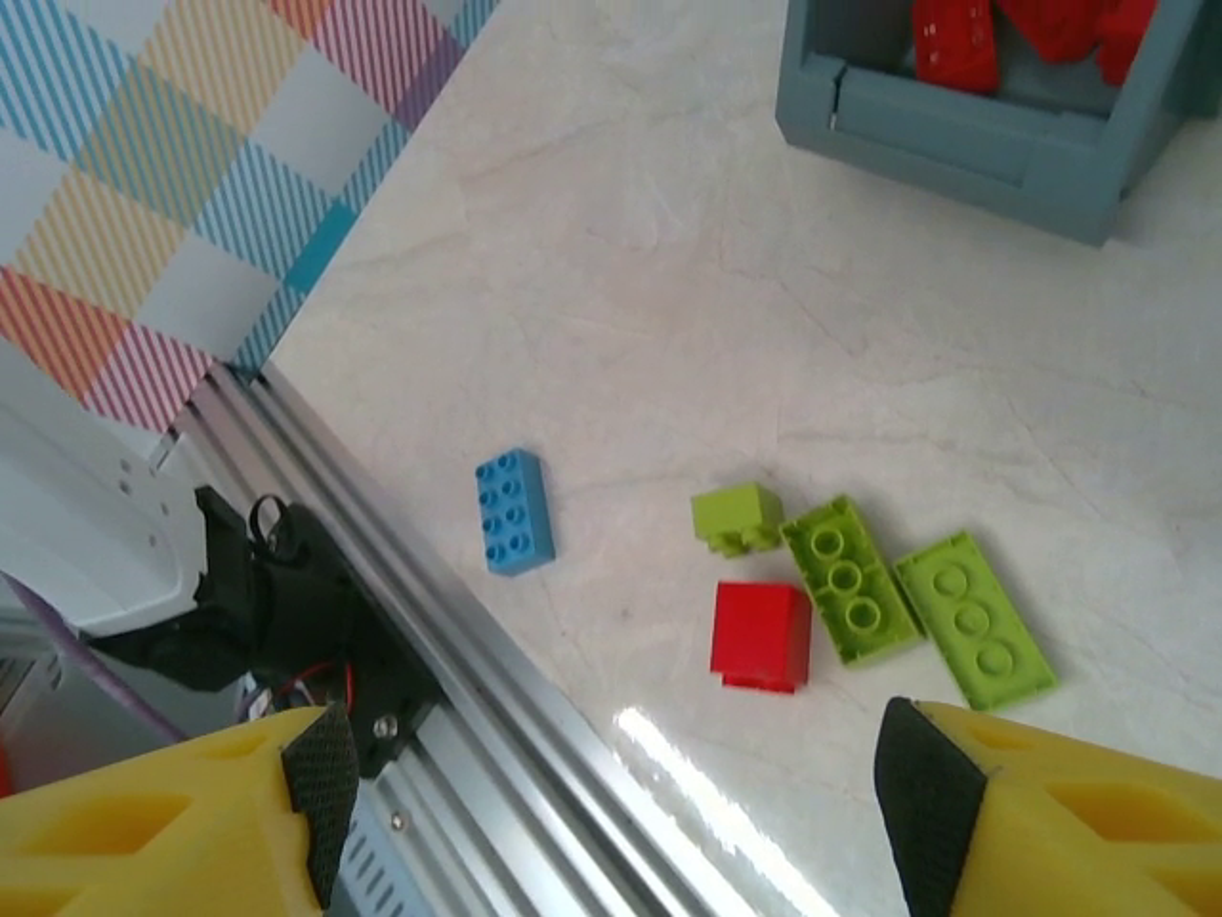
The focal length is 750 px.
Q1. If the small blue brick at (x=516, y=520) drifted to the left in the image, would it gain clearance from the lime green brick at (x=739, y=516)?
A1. yes

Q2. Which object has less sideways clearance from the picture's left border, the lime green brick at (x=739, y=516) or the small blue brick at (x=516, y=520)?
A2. the small blue brick

